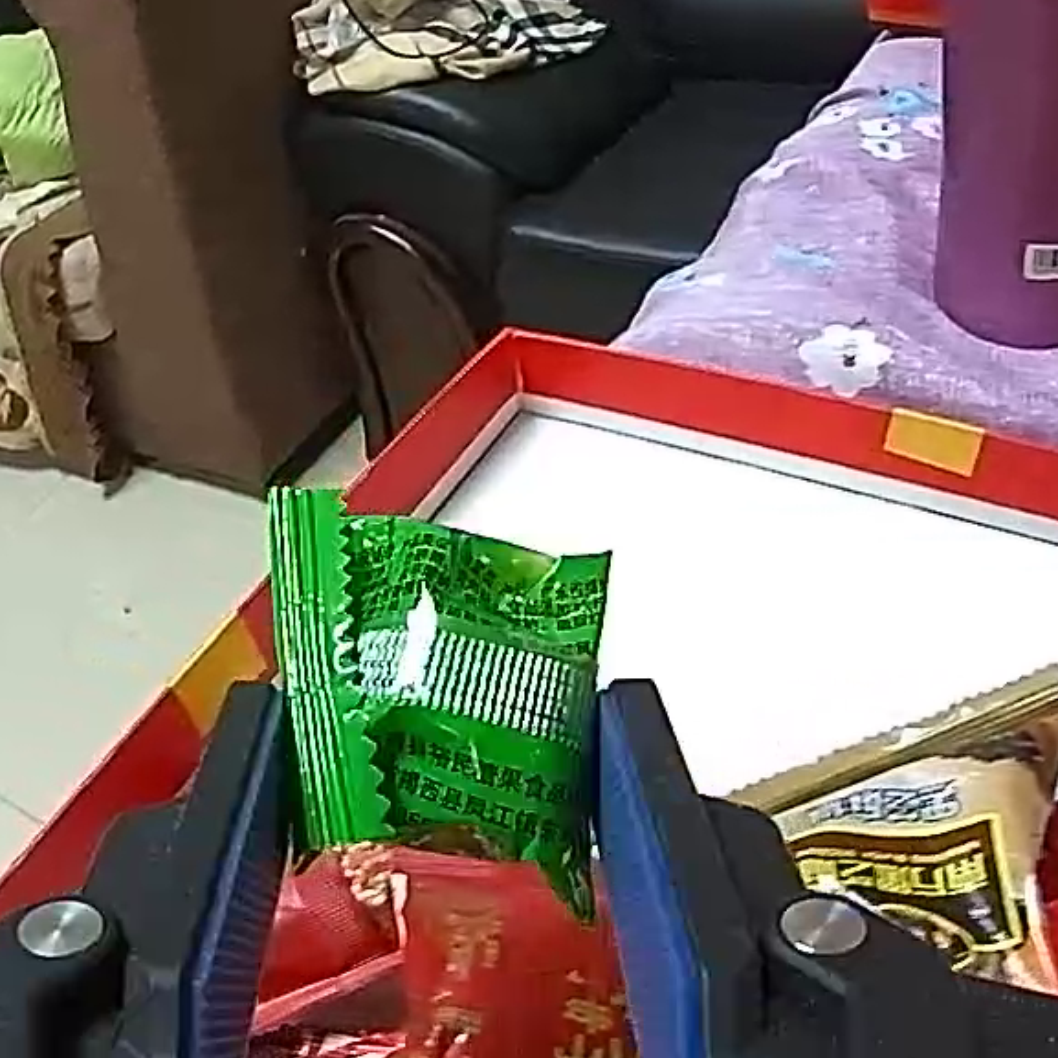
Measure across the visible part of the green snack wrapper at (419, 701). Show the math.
Physical span ≈ 3.1 cm
Edges: (286, 694), (590, 711)
Span in pixels = √((590 - 286)² + (711 - 694)²) = 304 px
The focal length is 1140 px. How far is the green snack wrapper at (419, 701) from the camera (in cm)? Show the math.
Depth = focal length · physical span / span in pixels = 1140 · 3.1 / 304 = 11.6 cm
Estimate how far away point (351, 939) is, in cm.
18.3
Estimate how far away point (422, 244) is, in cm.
133.5
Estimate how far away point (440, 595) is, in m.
0.120
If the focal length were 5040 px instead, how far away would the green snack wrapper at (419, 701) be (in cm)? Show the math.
Depth = focal length · physical span / span in pixels = 5040 · 3.1 / 304 = 51.4 cm
